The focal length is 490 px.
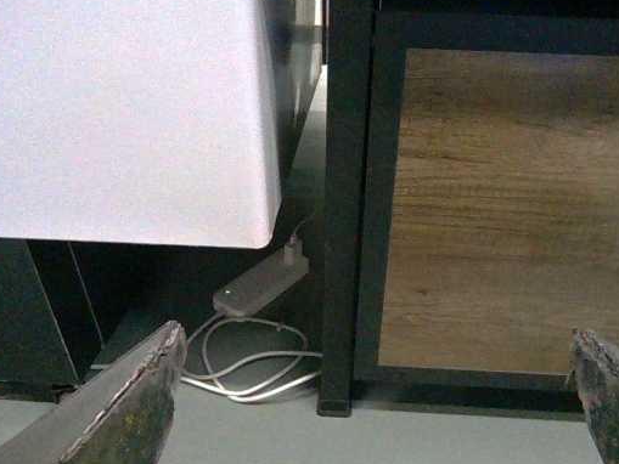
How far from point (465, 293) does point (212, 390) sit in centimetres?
43.1

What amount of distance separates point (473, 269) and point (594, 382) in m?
0.46

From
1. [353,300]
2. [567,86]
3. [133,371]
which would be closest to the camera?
[133,371]

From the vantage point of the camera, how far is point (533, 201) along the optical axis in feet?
1.57

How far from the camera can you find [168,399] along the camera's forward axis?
0.09 m

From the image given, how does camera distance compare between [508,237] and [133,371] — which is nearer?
[133,371]

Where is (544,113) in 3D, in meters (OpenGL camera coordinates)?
(0.215, 0.109, -0.433)

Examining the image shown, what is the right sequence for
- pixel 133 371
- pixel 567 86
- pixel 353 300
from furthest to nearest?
1. pixel 353 300
2. pixel 567 86
3. pixel 133 371

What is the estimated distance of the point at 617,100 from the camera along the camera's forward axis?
1.375 feet

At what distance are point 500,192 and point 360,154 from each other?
5.78 inches

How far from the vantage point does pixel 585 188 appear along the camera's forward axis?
466 mm

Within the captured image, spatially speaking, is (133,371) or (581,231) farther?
(581,231)

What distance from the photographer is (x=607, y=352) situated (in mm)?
85

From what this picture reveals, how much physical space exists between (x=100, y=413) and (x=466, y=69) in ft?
1.40

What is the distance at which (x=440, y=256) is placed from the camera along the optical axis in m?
0.53

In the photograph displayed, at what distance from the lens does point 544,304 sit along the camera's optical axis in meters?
0.55

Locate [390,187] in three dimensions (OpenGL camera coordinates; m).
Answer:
(0.083, 0.045, -0.490)

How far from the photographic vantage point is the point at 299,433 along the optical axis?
70.4 centimetres

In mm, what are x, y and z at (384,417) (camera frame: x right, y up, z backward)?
(113, -276, -712)

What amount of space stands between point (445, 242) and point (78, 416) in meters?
0.48

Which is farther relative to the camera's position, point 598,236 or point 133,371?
point 598,236

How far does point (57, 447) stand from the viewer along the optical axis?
0.213 feet

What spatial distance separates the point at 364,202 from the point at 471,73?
6.44 inches
